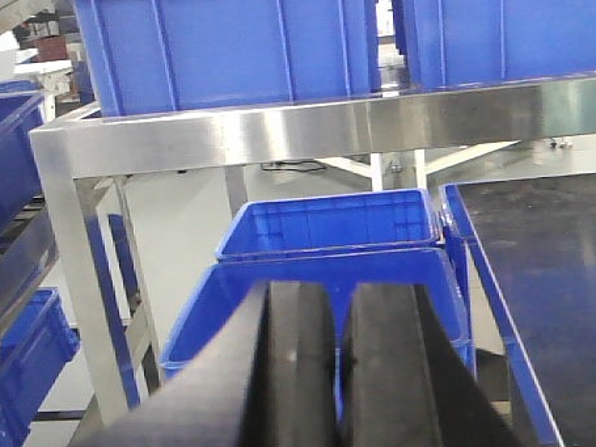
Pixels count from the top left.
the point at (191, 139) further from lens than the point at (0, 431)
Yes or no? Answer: no
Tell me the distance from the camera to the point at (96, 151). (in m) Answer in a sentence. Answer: The point at (96, 151) lies at roughly 0.705 m from the camera.
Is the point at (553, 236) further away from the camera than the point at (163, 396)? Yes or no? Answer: yes
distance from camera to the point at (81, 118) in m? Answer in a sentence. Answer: Looking through the camera, the point at (81, 118) is about 0.751 m away.
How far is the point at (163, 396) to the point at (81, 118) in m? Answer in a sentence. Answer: The distance of the point at (163, 396) from the point at (81, 118) is about 0.722 m.
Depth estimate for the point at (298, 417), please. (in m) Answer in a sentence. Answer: Relative to the camera, the point at (298, 417) sits at a depth of 0.086 m.
